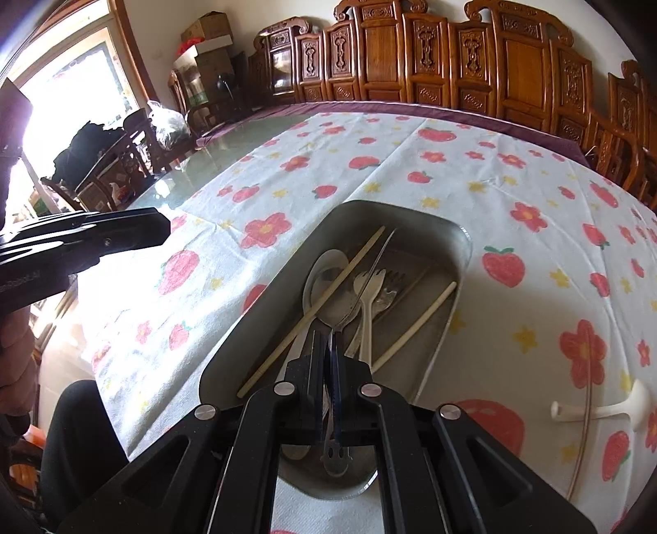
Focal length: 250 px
[request] How far does the camera sit from the white fork at (370, 284)?
[reply] 0.20 m.
[request] How far does the camera sit from the spot at pixel (390, 248)?
[reply] 0.24 m.
[request] How far does the camera sit from the thin metal utensil at (336, 453)?
[reply] 0.13 m.
[request] How far does the camera sit from the spot at pixel (352, 189)?
[reply] 0.33 m.
[request] How far does the camera sit from the spot at pixel (289, 376)?
[reply] 0.09 m.
[request] How far does the camera sit from the spot at pixel (265, 75)?
[reply] 1.32 m.
[request] Find the distance between the spot at pixel (529, 341) and the camera.
[reply] 0.16 m.
[request] Looking at this photo, what's the depth of the spot at pixel (182, 140)?
[reply] 1.37 m.
